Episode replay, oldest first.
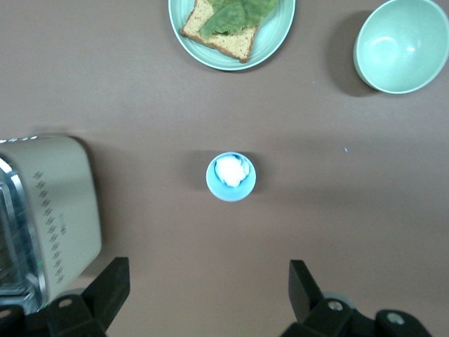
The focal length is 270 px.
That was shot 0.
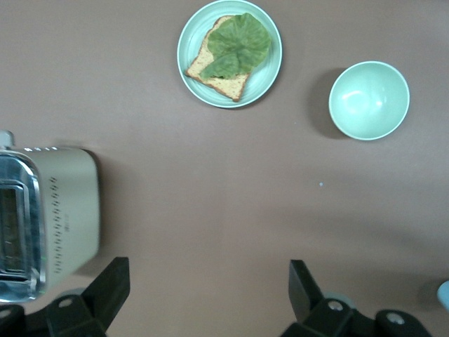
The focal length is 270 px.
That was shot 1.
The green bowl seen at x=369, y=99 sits 0.505 m from the camera.
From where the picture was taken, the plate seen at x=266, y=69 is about 0.520 m away.
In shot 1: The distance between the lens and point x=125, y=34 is 0.545 m.
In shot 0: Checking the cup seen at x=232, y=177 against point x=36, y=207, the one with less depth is point x=36, y=207.
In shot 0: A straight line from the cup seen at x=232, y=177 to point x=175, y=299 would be 0.295 m long.
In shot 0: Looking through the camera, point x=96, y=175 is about 0.512 m away.
